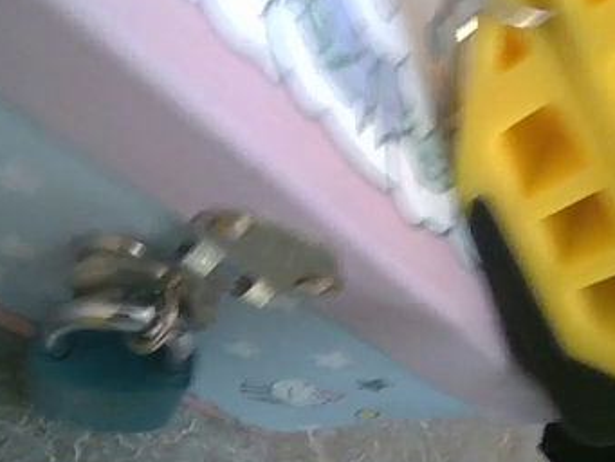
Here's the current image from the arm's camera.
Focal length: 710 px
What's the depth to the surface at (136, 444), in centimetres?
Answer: Roughly 13.8 centimetres
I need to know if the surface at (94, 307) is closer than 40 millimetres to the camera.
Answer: No
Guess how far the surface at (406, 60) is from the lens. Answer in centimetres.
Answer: Roughly 9.9 centimetres
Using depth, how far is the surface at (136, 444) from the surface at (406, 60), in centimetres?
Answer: Roughly 9.0 centimetres
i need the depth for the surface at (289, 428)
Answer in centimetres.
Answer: Roughly 15.4 centimetres
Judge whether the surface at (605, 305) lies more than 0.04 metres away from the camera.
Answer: Yes
